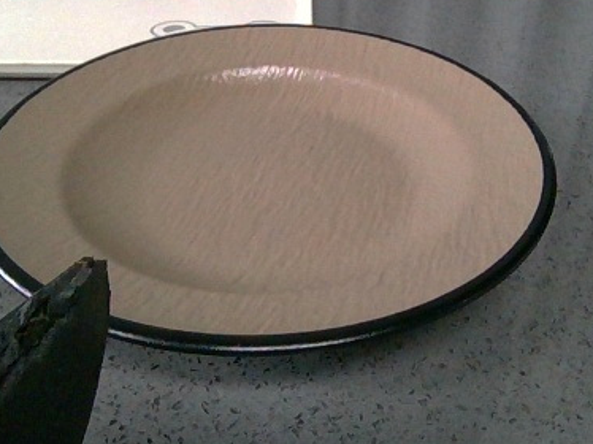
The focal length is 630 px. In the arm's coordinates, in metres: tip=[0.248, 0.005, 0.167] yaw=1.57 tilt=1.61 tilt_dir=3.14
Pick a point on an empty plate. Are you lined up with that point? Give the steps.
Empty plate: pixel (489, 256)
Where the gripper would land if lowered straight down: below the image
Offset right in the image ≈ 0.049 m
Offset up in the image ≈ 0.077 m
Image right, in the arm's axes = (cos(yaw), sin(yaw)) = (cos(1.57), sin(1.57)) = (0.001, 1.000)
Image up, in the arm's axes = (-sin(yaw), cos(yaw)) = (-1.000, 0.001)
Move = offset right * image right + offset up * image up = 0.049 * (0.001, 1.000) + 0.077 * (-1.000, 0.001) = (-0.077, 0.049) m
Target = tip + move = (0.248, 0.005) + (-0.077, 0.049) = (0.171, 0.054) m
Length of the move = sqrt((-0.077)^2 + 0.049^2) = 0.091 m
Lined up (within 0.02 m)? 0.091 >= 0.02, so no
